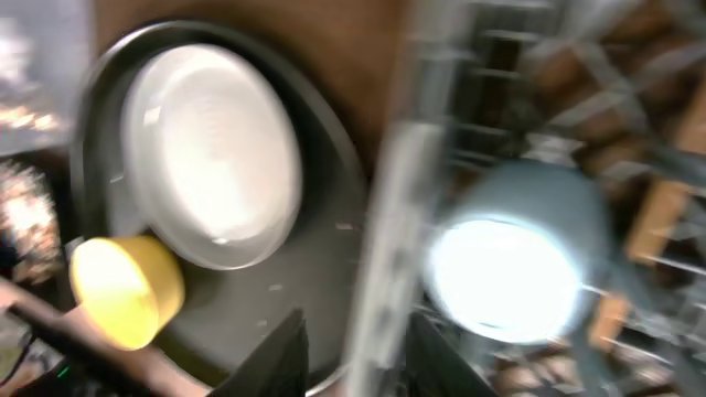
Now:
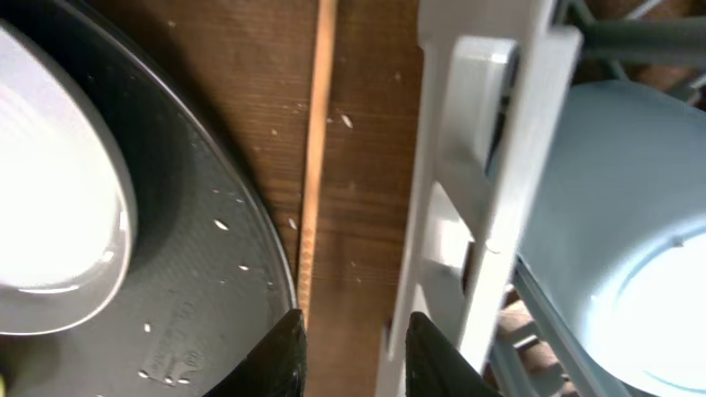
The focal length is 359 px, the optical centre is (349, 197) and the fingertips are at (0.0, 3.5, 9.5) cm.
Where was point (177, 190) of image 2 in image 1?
[326, 198]
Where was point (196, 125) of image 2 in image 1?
[349, 148]
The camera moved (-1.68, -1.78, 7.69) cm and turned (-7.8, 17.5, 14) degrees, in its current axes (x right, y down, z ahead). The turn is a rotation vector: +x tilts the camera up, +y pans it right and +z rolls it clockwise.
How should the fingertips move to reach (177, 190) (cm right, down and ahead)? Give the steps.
Same point in image 1: (326, 198)
Lens distortion: small
Corrected for the turn = (326, 198) rotated by (7.8, -17.5, -14) degrees = (205, 167)
Disparity in x = 205 - 177 = 28 px
Pixels from centre = 205 - 349 = -144 px
Depth = (focal length * move right - pixels from centre * move ahead) / disparity = (359 * (-1.68) - (-144) * 7.69) / 28 = (-603.12 - (-1107.36)) / 28 = 504.24 / 28 = 18.0 cm
Right of the camera = (x - centre x) * depth / focal length = (177 - 349) * 18.0 / 359 = -8.6 cm
Down from the camera = (y - centre y) * depth / focal length = (190 - 197) * 18.0 / 359 = -0.4 cm
From the fingertips = (right, down, depth) - fingertips = (-8.6, -0.4, 18.0) - (0.0, 3.5, 9.5) = (-8.6, -3.9, 8.5) cm
Would closing now pinch that exact spot? no
